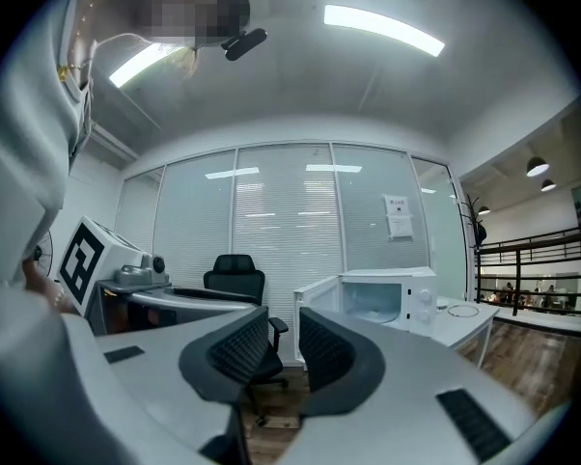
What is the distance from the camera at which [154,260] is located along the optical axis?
121 mm

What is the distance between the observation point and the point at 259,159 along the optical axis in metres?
1.497

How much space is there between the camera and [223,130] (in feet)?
5.163

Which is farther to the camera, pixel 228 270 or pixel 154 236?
pixel 154 236

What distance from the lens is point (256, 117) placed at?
160.2cm

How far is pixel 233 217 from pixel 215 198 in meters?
0.309

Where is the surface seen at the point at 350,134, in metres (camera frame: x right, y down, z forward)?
(0.745, -1.206, 1.540)

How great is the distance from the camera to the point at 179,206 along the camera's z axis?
4.632ft

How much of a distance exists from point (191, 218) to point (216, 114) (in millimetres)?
1576

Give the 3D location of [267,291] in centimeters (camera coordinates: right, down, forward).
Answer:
(-20.4, 53.8, 125.7)

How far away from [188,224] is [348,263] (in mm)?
1677

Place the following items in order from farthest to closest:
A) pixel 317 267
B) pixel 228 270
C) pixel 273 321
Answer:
pixel 317 267 > pixel 228 270 > pixel 273 321

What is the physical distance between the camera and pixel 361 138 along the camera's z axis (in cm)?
153.0

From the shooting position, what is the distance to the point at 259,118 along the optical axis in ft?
5.242

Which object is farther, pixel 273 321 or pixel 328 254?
pixel 328 254

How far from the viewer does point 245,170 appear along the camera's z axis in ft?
4.838

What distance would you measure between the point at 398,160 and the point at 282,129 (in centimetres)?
147.6

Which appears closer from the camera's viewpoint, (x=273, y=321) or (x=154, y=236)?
(x=273, y=321)

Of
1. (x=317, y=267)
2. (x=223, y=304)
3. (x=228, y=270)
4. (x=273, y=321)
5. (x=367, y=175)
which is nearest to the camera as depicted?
(x=223, y=304)

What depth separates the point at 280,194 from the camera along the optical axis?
141.6 centimetres

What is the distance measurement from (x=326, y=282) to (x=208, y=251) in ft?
3.977

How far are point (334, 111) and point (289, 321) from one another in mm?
2555

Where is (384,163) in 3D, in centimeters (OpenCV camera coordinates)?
(111.5, -82.0, 147.8)
